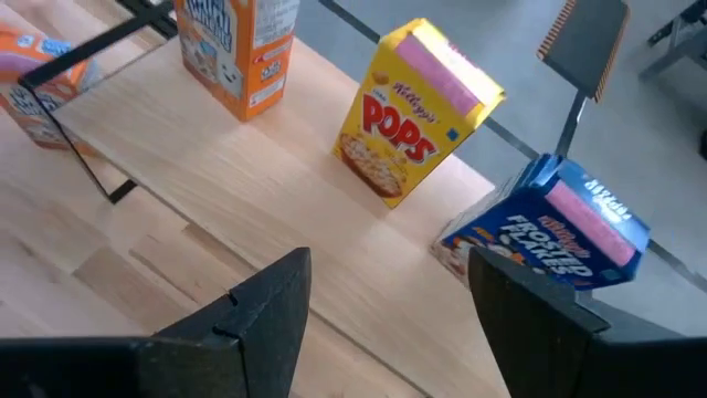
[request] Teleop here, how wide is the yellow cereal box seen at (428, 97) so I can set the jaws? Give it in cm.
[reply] 7.2 cm
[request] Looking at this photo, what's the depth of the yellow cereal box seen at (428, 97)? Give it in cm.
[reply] 20.7 cm
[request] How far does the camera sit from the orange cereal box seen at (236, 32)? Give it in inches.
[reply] 8.6 in
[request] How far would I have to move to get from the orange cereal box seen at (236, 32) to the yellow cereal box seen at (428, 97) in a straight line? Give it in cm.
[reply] 12.3 cm
